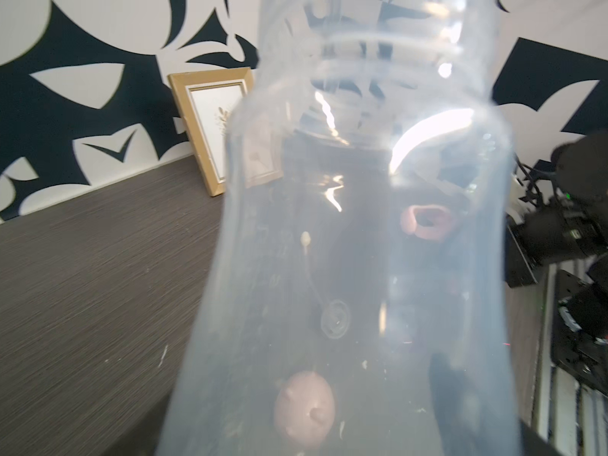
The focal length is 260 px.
| the spot at pixel (32, 326) range from camera | 0.325 metres |
| the spot at pixel (113, 317) range from camera | 0.338 metres |
| the spot at pixel (497, 105) range from camera | 0.575 metres |
| the spot at pixel (205, 255) range from camera | 0.412 metres |
| the spot at pixel (112, 407) range from camera | 0.278 metres |
| the spot at pixel (544, 356) range from camera | 0.338 metres |
| the spot at pixel (215, 235) z-depth | 0.441 metres |
| true distance the spot at pixel (205, 255) to the spot at pixel (544, 356) | 0.514 metres |
